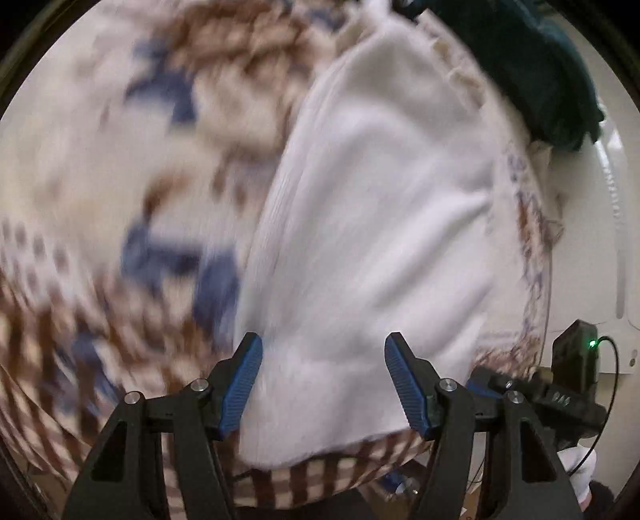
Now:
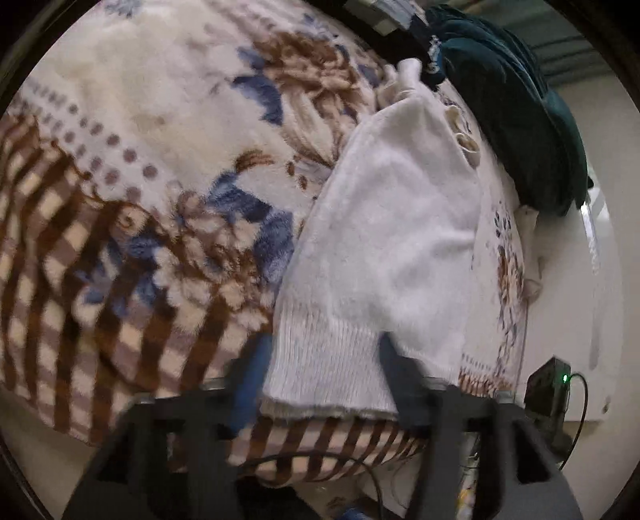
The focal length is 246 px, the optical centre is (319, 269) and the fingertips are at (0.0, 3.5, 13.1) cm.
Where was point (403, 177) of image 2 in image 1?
[387, 142]
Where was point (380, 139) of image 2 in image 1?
[345, 98]
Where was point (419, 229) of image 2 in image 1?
[419, 208]
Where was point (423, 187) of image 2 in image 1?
[418, 148]
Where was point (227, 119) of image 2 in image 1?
[124, 149]
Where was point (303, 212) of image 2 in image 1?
[247, 239]
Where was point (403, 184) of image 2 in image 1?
[389, 152]
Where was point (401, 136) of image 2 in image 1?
[374, 87]
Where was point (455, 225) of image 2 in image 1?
[465, 187]
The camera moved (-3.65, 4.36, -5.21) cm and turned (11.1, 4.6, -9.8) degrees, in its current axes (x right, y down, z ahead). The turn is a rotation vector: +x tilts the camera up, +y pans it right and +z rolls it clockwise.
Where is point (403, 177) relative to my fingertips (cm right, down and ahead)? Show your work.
In image 1: (387, 142)
Lens distortion: significant, but it mostly cancels in the depth
With the camera's turn undone = (387, 142) rotated by (-11.1, -4.6, 9.8) degrees = (377, 209)
Shift in y = 209 - 177 = 32 px
Pixels from centre = 209 - 269 = -60 px
Depth = (focal length * move down - pixels from centre * move ahead) / shift = (246 * 4.36 - (-60) * (-5.21)) / 32 = (1072.56 - 312.6) / 32 = 759.96 / 32 = 23.7 cm
Right of the camera ≈ 8.9 cm
Down from the camera ≈ -9.7 cm
From the fingertips = (right, down, depth) - fingertips = (8.9, -9.7, 23.7) - (0.0, 3.5, 13.1) = (8.9, -13.2, 10.6) cm
Would closing now pinch that exact spot? no
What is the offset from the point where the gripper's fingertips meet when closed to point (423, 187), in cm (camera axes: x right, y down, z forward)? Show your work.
In image 1: (418, 148)
Lens distortion: significant, but it mostly cancels in the depth
With the camera's turn undone = (418, 148) rotated by (-11.1, -4.6, 9.8) degrees = (404, 220)
Shift in y = 220 - 187 = 33 px
Pixels from centre = 220 - 269 = -49 px
Depth = (focal length * move down - pixels from centre * move ahead) / shift = (246 * 4.36 - (-49) * (-5.21)) / 33 = (1072.56 - 255.29) / 33 = 817.27 / 33 = 24.8 cm
Right of the camera ≈ 11.6 cm
Down from the camera ≈ -9.2 cm
From the fingertips = (right, down, depth) - fingertips = (11.6, -9.2, 24.8) - (0.0, 3.5, 13.1) = (11.6, -12.7, 11.7) cm
Would closing now pinch that exact spot? no
